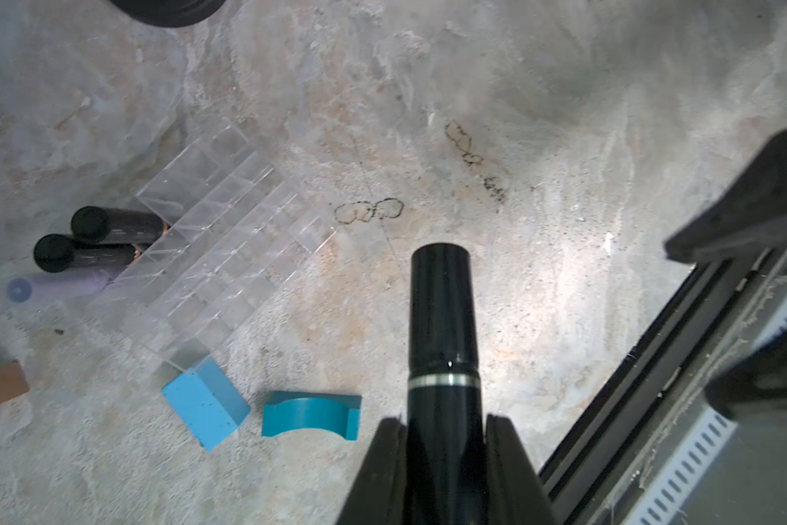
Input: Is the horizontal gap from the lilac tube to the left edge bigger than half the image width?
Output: No
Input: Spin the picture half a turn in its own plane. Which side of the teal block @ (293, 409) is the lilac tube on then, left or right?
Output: Right
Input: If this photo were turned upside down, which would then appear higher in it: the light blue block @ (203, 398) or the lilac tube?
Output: The light blue block
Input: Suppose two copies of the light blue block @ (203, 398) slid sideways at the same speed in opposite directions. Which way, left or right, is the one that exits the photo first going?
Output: Left
